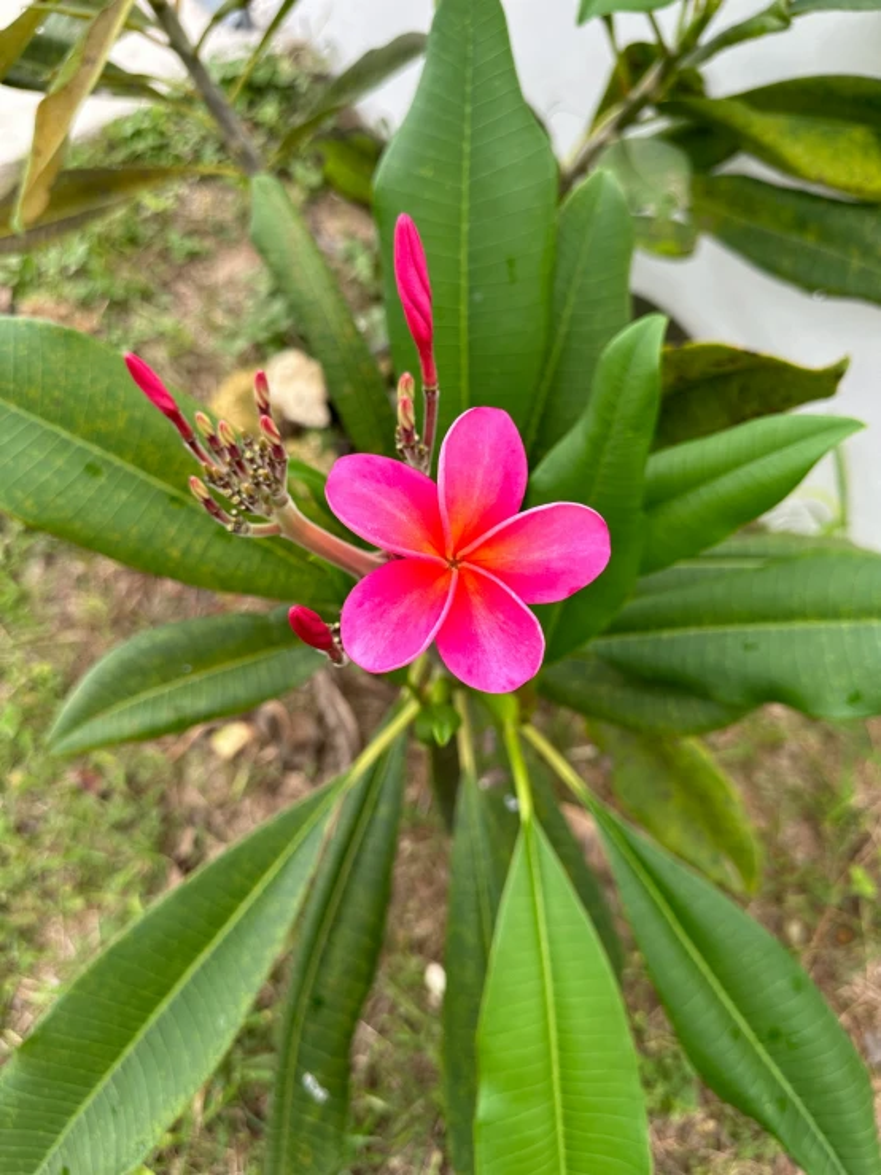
the small rock seen at column 298, row 388 camera depth:
32.8 inches.
deeper of the large green leaf seen at column 606, row 477 and the pink flower bud seen at column 415, row 293:
The large green leaf.
nearest to cam (pixel column 217, row 302|the plumeria flower seen at column 460, row 557):
The plumeria flower seen at column 460, row 557.
the flower petal seen at column 546, row 552 depth value:
12.3 inches.
depth reading for pixel column 861, row 53:
22.3 inches.
pixel column 484, row 751 z distance from camera:
23.0 inches.
